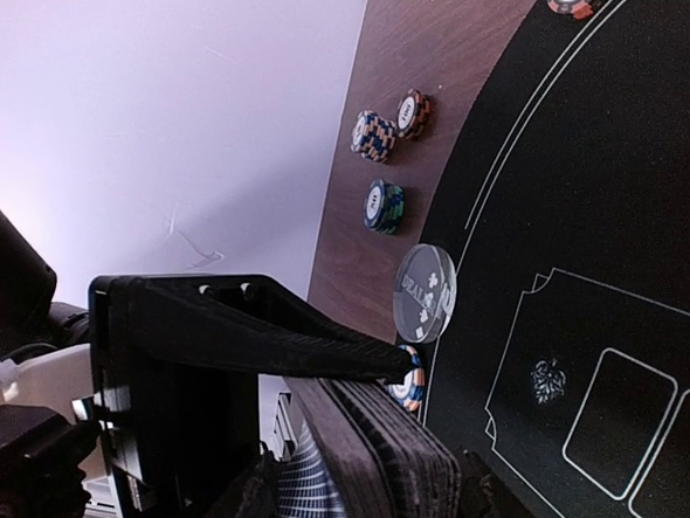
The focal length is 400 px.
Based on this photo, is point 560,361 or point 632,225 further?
point 560,361

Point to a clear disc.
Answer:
(427, 290)

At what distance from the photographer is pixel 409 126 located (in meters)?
0.284

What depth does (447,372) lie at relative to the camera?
206mm

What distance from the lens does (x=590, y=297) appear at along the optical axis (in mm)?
126

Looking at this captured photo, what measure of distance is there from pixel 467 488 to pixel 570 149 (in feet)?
0.449

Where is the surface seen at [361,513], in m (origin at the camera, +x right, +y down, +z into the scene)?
(0.003, 0.046, 0.061)

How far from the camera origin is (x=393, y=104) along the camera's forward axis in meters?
0.349

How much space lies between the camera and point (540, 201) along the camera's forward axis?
158mm

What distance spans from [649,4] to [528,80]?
0.077 m

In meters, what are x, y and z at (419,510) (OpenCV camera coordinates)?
(0.014, 0.047, 0.063)

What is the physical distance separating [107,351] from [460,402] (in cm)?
16.3

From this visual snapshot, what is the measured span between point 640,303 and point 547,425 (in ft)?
0.198

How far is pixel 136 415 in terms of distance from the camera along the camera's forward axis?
105mm

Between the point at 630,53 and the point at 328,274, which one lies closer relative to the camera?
the point at 630,53

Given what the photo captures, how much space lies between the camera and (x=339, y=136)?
0.516 m

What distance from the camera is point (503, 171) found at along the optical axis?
7.29 inches

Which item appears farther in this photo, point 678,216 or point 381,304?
point 381,304
